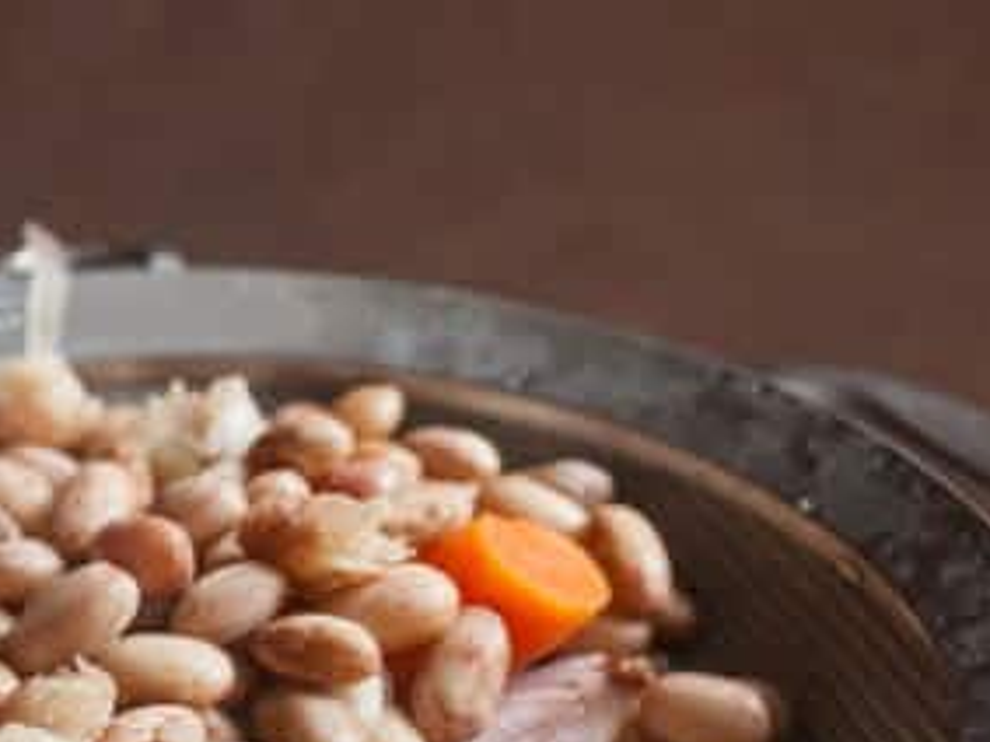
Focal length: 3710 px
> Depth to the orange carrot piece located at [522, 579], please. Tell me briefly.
Close to 44.7 centimeters.
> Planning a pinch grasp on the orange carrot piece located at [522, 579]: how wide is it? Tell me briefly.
About 2.1 centimeters, judging by the image.
